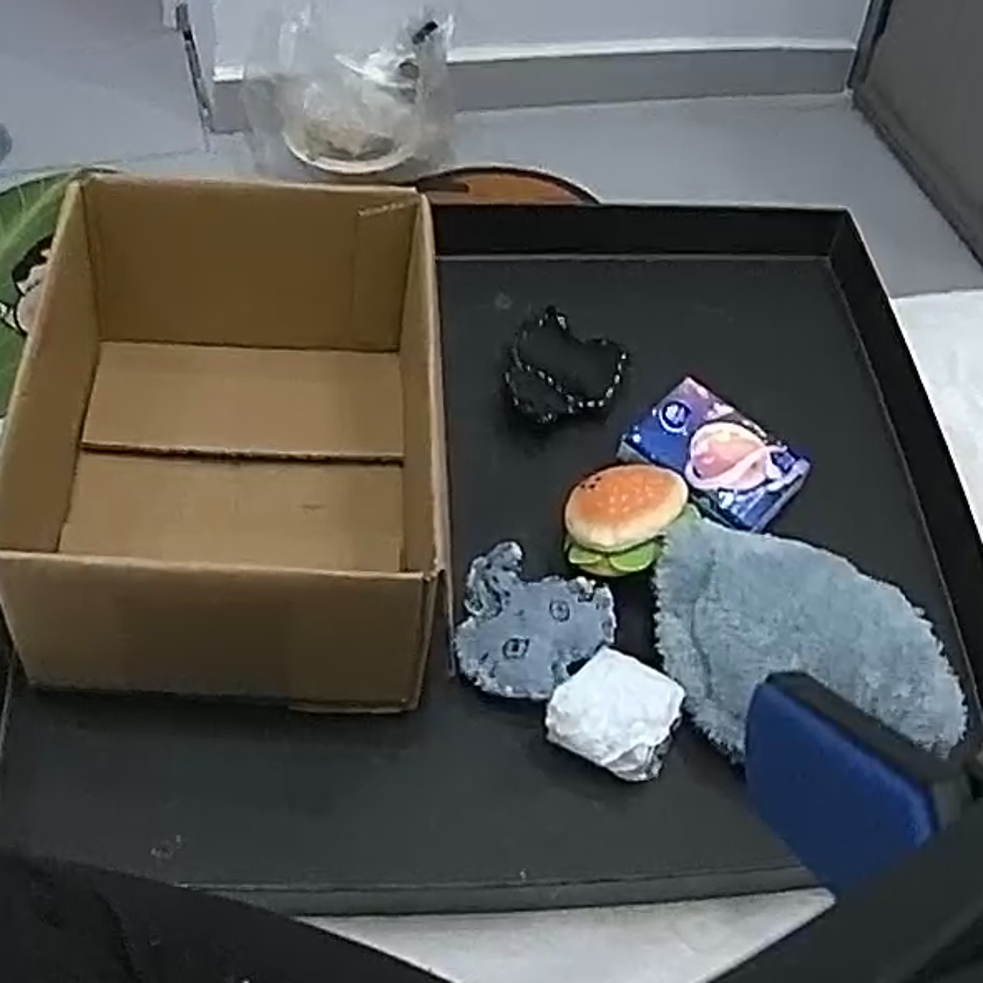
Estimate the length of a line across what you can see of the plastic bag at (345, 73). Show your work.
Actual span ~ 22.8 cm
Endpoints: (251, 73), (447, 73)
Apparent span = 447 - 251 = 196 px
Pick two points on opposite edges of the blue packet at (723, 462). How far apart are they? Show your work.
Actual span ~ 7.3 cm
Endpoints: (650, 410), (783, 504)
Apparent span = sqrt((783 - 650)**2 + (504 - 410)**2) = 163 px
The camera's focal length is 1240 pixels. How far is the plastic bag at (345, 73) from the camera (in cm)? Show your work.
Depth = focal length * actual span / apparent span = 1240 * 22.8 / 196 = 144.2 cm
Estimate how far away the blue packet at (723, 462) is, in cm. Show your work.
Depth = focal length * actual span / apparent span = 1240 * 7.3 / 163 = 55.5 cm
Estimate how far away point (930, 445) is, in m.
0.53
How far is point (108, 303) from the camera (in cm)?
55.6
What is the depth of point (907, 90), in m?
1.53
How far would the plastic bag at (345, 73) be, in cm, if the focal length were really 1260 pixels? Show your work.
Depth = focal length * actual span / apparent span = 1260 * 22.8 / 196 = 146.6 cm
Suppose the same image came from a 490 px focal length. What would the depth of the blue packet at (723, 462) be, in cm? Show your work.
Depth = focal length * actual span / apparent span = 490 * 7.3 / 163 = 21.9 cm
